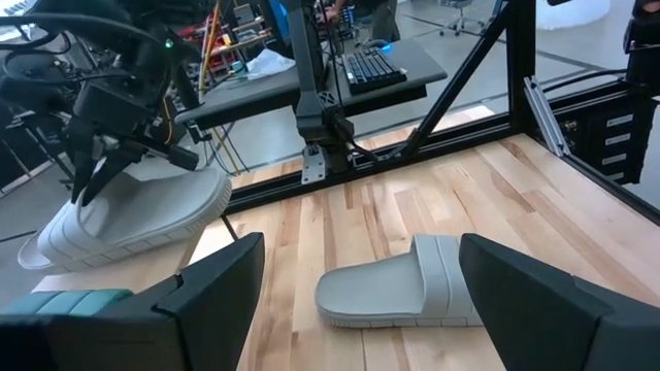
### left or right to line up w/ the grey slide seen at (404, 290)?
right

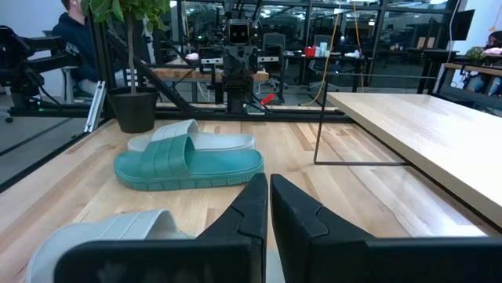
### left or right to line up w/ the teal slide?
left

